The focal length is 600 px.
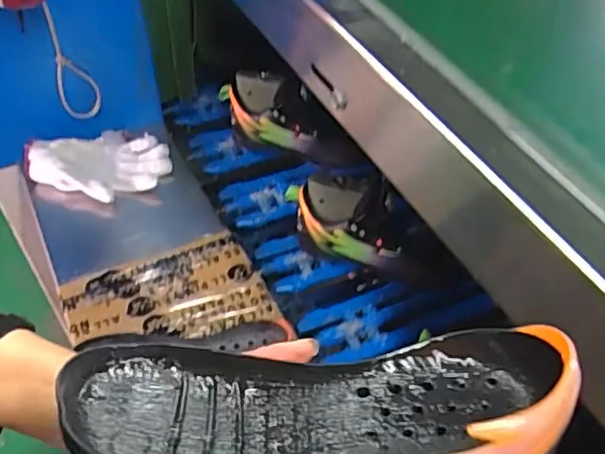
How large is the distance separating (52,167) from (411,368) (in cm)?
72.9

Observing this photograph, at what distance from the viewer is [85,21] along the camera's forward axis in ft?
3.05

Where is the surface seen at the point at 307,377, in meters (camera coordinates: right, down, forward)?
(0.003, 0.082, 0.317)

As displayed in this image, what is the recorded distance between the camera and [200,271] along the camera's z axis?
79.6cm

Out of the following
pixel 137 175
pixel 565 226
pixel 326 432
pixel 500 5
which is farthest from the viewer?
pixel 137 175

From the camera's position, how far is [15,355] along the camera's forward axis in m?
0.36

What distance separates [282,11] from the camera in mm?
568

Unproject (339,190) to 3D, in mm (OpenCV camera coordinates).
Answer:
(47, -42, 783)

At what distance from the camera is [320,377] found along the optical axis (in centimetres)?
31.4

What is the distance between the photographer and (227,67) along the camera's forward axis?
1070 mm

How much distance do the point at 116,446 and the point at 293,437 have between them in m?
0.09

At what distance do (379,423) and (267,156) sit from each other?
0.76 metres

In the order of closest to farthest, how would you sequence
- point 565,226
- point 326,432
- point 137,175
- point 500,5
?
point 326,432, point 565,226, point 500,5, point 137,175

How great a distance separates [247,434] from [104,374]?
3.33 inches

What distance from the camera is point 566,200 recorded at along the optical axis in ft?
1.15

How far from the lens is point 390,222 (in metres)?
0.78

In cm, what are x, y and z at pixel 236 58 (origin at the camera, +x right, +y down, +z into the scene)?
(-11.3, -27.7, 106.2)

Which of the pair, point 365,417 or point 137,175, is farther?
point 137,175

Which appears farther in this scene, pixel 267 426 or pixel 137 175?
pixel 137 175

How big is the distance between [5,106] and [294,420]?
80.8 cm

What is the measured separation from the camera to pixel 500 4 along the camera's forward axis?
0.58 m

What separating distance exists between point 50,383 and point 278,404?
0.461 feet
